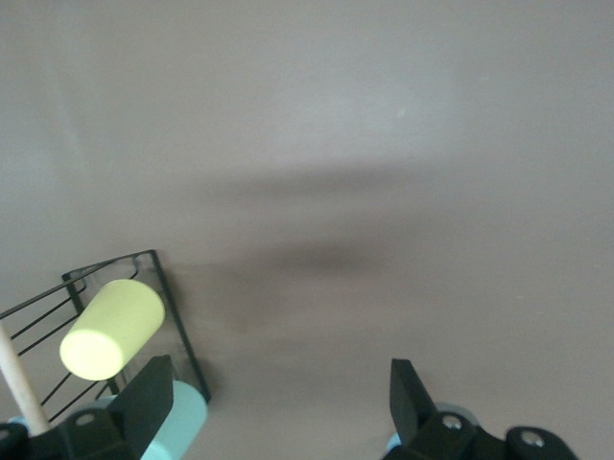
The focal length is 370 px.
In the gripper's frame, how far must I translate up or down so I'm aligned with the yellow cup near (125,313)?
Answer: down: 4.7 centimetres
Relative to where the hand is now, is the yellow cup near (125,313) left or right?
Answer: left
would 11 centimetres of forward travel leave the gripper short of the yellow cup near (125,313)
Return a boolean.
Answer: true
